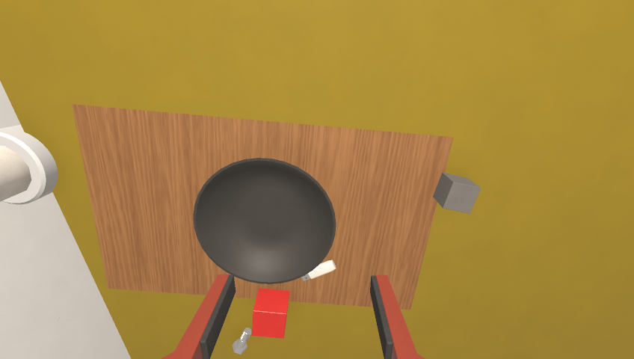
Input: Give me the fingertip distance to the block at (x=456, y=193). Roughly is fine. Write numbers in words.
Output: Two hundred fifty-six millimetres
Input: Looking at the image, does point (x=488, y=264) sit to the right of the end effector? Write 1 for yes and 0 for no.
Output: 1
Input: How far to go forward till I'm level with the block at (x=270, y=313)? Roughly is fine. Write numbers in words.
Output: One hundred eighty-two millimetres
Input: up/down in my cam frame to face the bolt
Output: Down
